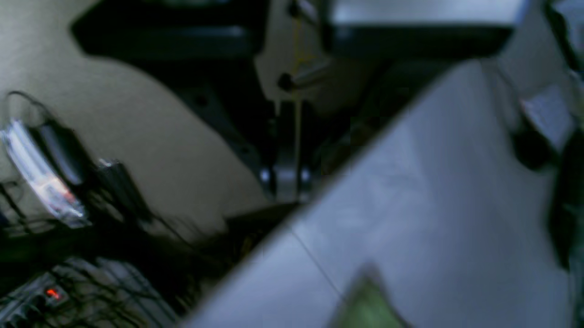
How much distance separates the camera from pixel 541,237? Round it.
The camera is 39cm from pixel 541,237.

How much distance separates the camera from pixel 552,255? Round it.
The camera is 40cm from pixel 552,255.

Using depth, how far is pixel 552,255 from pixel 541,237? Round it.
Somewhere around 5cm.

